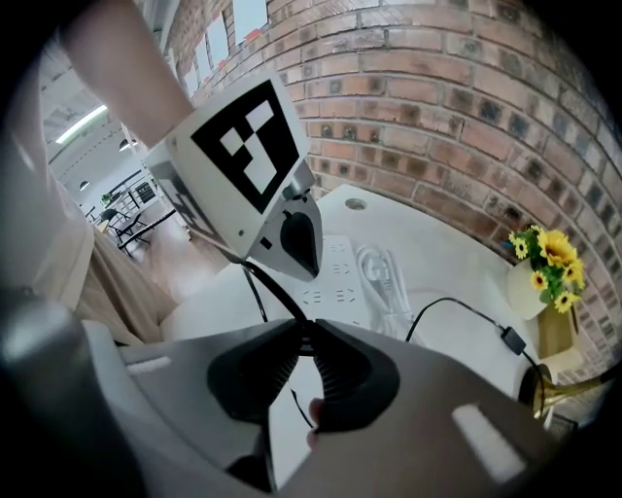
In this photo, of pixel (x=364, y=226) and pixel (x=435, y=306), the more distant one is pixel (x=364, y=226).
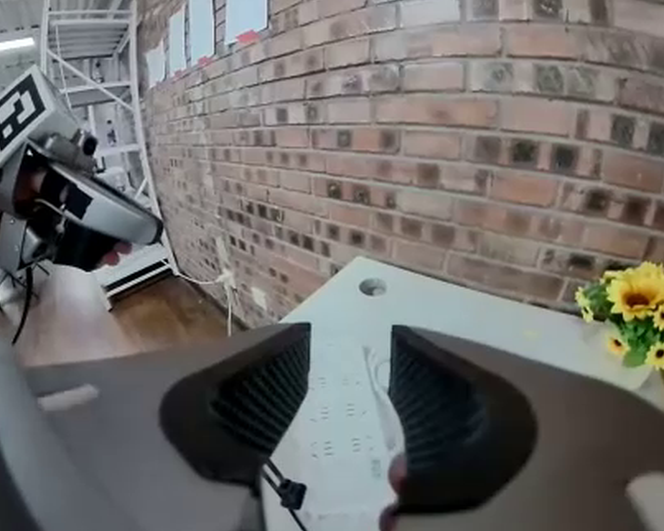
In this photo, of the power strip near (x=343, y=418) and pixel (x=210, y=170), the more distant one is pixel (x=210, y=170).
